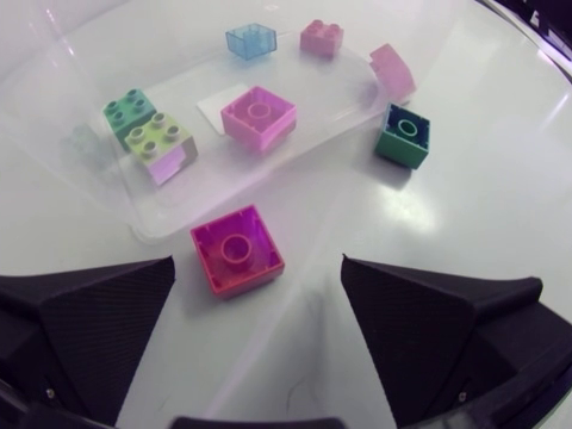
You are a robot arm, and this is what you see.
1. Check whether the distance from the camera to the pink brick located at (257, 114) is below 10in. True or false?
True
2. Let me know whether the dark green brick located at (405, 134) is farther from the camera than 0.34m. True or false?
False
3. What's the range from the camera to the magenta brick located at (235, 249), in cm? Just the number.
11.6
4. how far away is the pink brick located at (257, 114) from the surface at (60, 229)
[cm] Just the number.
14.6
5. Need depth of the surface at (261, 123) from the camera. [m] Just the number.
0.142
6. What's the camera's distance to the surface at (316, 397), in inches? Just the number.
4.1
